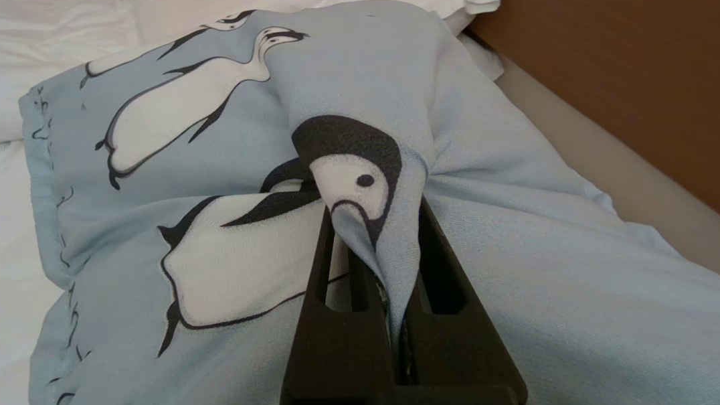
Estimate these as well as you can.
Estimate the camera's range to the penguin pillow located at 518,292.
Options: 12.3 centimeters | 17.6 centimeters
12.3 centimeters
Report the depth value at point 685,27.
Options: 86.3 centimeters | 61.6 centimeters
61.6 centimeters
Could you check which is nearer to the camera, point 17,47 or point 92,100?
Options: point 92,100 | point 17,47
point 92,100
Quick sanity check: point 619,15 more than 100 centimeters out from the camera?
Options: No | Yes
No
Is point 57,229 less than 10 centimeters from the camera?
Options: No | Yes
No
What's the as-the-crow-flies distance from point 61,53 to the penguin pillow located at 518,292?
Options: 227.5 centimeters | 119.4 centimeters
119.4 centimeters
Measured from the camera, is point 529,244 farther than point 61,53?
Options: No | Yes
No
